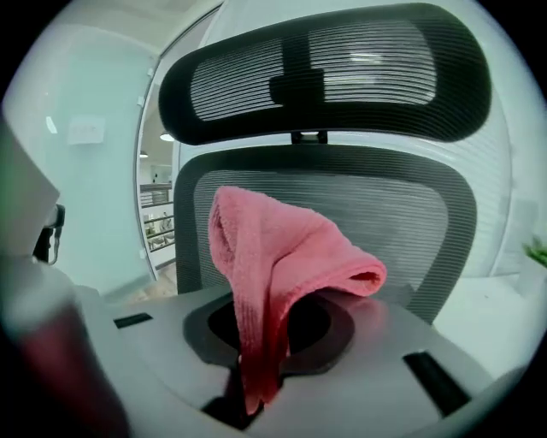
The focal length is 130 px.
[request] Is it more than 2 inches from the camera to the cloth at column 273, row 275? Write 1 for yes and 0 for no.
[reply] 1
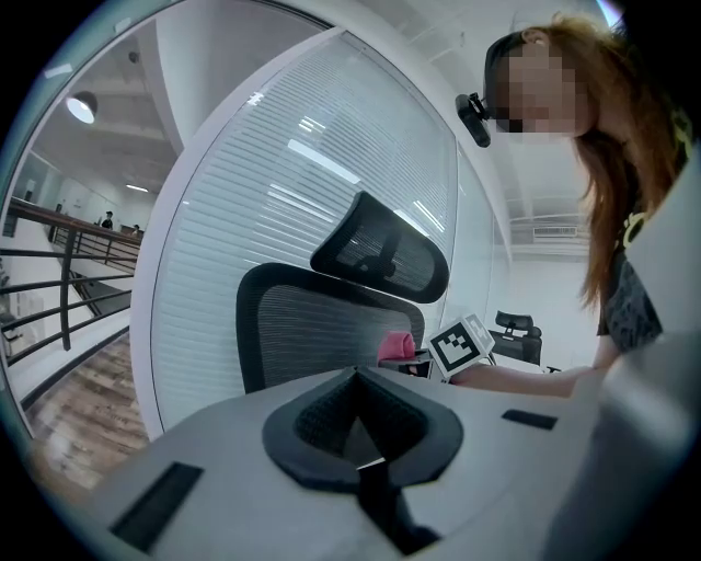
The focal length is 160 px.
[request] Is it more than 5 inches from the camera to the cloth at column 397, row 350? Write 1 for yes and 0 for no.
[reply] 1
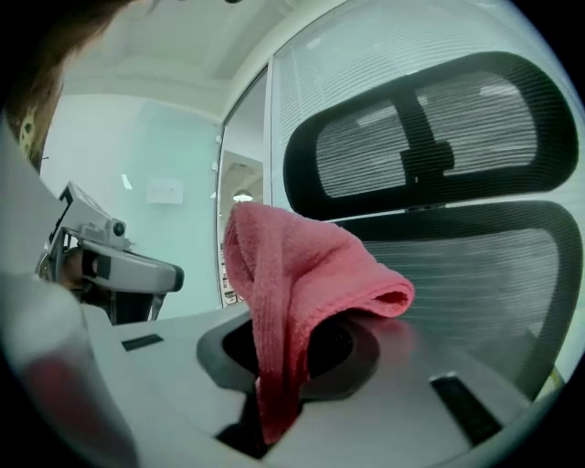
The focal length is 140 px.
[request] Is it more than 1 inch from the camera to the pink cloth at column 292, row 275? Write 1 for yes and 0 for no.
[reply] 1
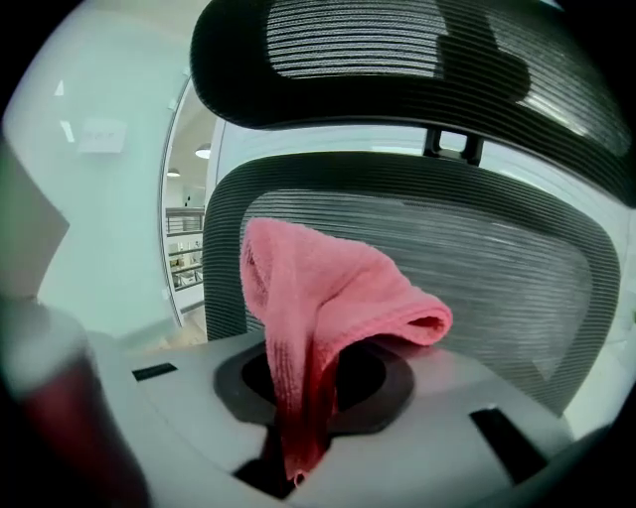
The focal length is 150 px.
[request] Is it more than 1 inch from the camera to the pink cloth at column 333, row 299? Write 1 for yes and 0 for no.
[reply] 1
